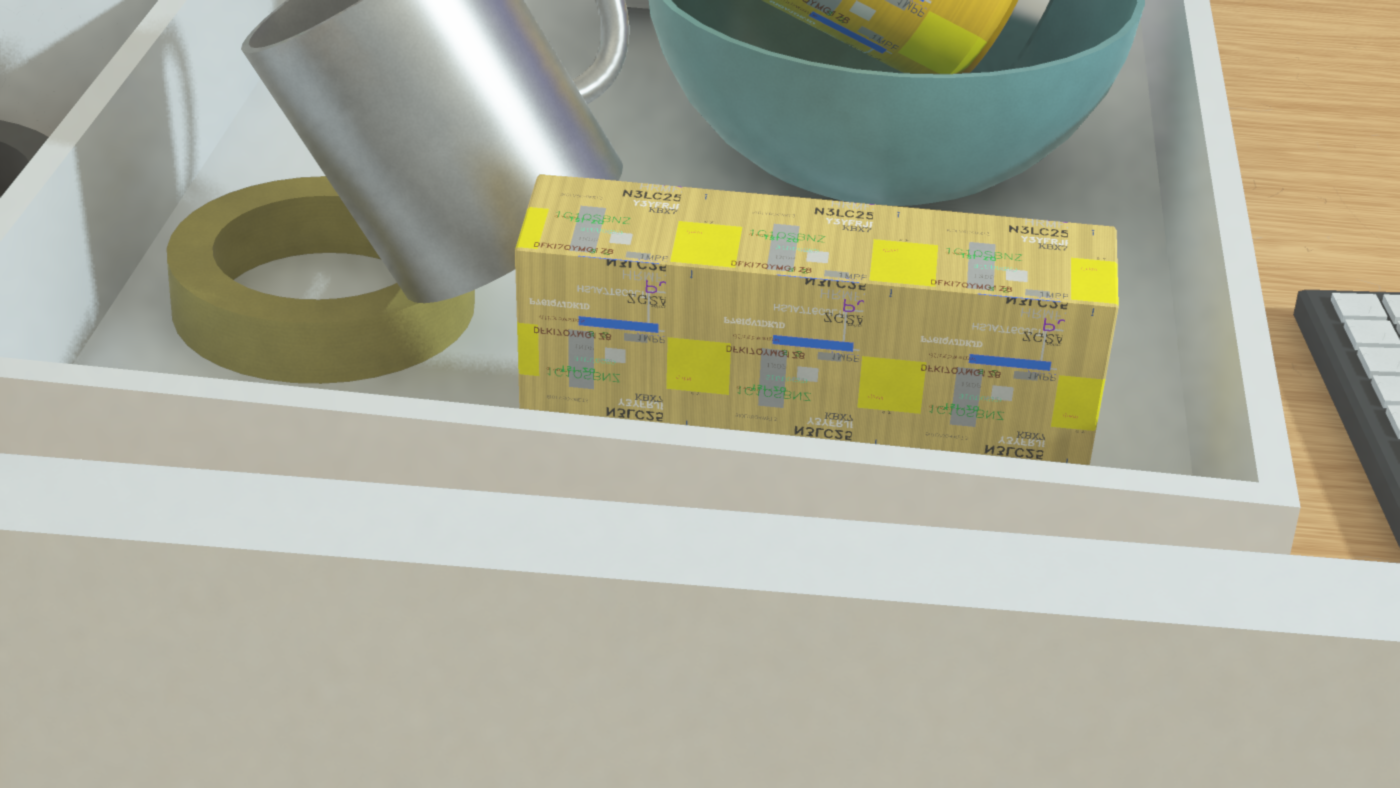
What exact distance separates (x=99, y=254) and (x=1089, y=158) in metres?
0.40

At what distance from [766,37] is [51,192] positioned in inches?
13.54

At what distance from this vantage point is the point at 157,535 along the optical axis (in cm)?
35.7

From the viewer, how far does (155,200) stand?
34.52 inches

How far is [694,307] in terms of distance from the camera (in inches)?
27.74

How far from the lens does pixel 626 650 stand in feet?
1.18

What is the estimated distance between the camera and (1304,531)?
0.76 metres

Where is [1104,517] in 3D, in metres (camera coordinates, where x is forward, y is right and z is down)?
(0.645, 0.111, 0.034)

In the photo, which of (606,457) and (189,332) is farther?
(189,332)

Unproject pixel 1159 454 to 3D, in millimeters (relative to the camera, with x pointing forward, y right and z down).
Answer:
(787, 154, 20)

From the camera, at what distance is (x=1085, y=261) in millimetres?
702

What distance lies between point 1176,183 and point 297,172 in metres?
0.34

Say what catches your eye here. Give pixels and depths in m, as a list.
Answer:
- bowl [887,112]: 0.850 m

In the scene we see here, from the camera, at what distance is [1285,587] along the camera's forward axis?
358 millimetres

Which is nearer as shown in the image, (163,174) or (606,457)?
(606,457)

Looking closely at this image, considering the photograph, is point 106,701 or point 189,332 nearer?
point 106,701

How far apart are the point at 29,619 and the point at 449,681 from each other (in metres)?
0.07

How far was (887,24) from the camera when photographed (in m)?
0.91
